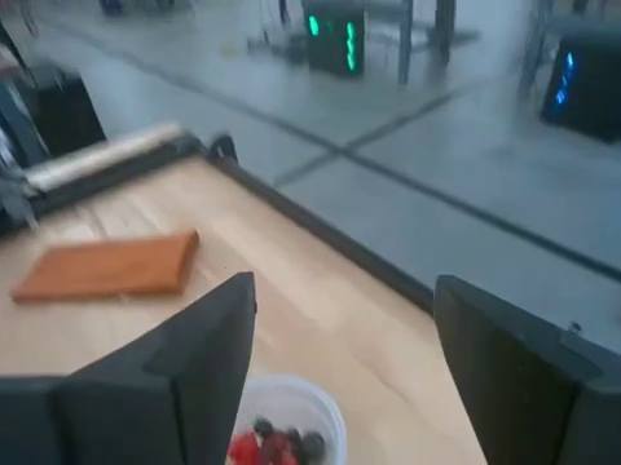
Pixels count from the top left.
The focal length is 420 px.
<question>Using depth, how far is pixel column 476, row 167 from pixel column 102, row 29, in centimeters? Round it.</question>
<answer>499 centimeters.</answer>
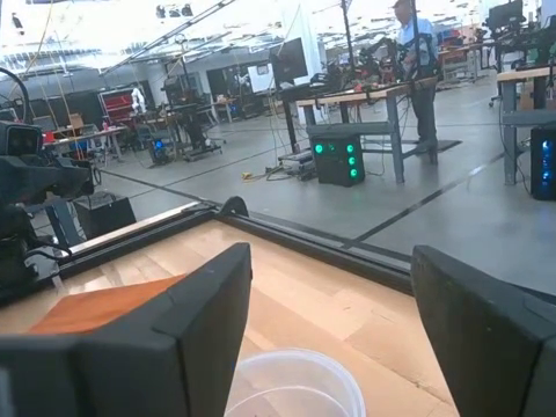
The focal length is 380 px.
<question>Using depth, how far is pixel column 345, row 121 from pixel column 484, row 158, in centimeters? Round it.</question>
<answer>148 centimeters.</answer>
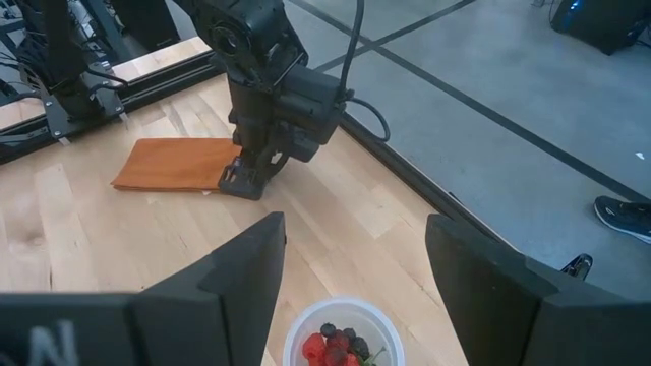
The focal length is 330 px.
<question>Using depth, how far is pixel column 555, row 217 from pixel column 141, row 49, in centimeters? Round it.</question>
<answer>275 centimeters.</answer>
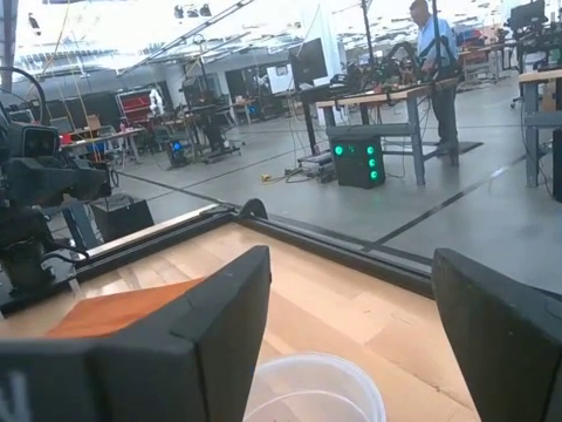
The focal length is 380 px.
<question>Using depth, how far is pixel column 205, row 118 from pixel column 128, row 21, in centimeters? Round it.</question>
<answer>152 centimeters.</answer>
